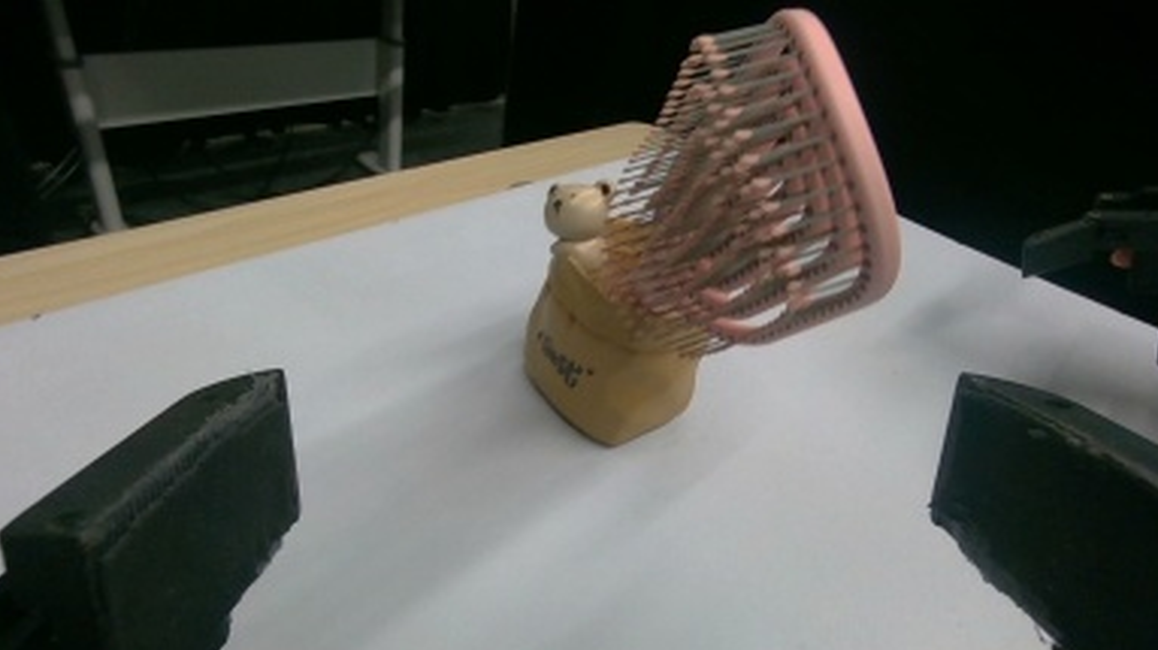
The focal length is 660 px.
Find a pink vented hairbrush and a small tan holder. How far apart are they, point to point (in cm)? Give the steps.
Pink vented hairbrush: at (742, 228), depth ≈ 16.0 cm
Small tan holder: at (612, 379), depth ≈ 27.8 cm
Gap across the image ≈ 4.7 cm
Depth gap = 27.8 - 16.0 = 11.8 cm
Total distance = √(gap across the image² + depth gap²) = √(4.7² + 11.8²) = 12.7 cm
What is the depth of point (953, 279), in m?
0.503
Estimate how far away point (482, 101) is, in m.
2.451
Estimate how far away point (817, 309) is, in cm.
16.5
